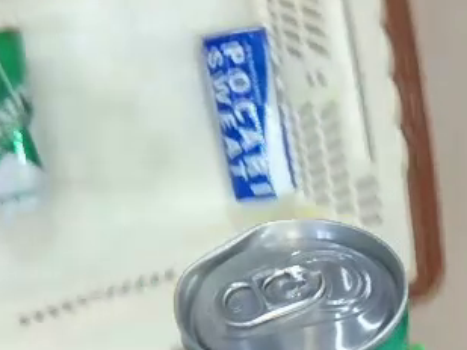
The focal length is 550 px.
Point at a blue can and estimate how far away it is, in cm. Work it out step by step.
Position in the image: (238, 53)
Edges: (232, 32), (266, 199)
Size in the image = √((266 - 232)² + (199 - 32)²) = 170 px
Physical size ≈ 13.0 cm
Depth = focal length × physical size / size in the image = 550 × 13.0 / 170 = 42.1 cm
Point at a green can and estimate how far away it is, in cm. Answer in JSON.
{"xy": [290, 316], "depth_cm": 12.0}
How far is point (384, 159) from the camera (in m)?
0.310
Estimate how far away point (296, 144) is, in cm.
43.0
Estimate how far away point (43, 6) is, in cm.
37.1
